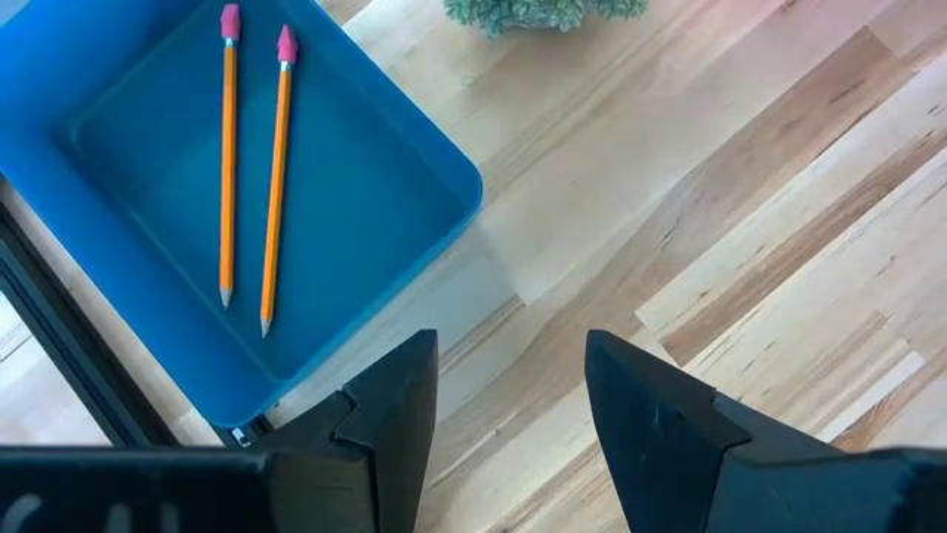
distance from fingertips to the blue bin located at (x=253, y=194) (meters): 0.264
